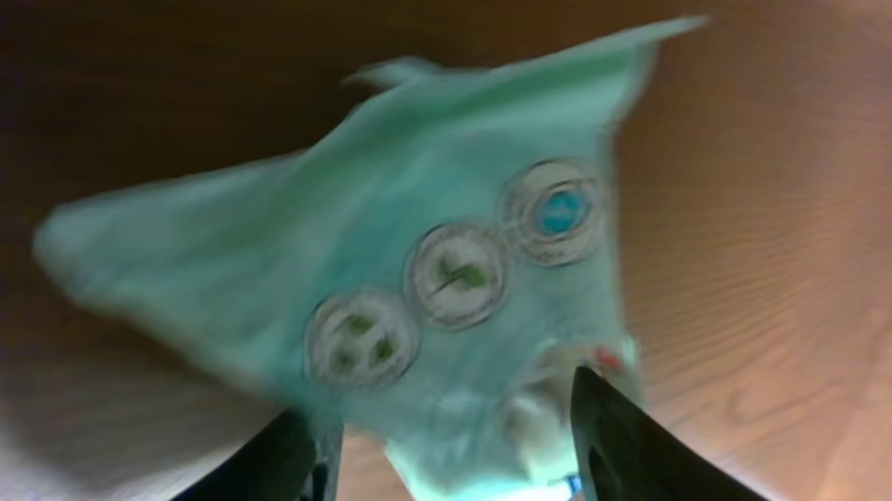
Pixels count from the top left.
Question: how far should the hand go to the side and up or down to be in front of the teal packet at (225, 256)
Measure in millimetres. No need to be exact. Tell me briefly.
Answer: You'd go 35 mm to the left and 39 mm up.

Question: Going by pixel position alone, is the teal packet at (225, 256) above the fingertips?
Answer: Yes.

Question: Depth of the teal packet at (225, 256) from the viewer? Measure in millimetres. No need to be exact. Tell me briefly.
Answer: 73 mm or so.

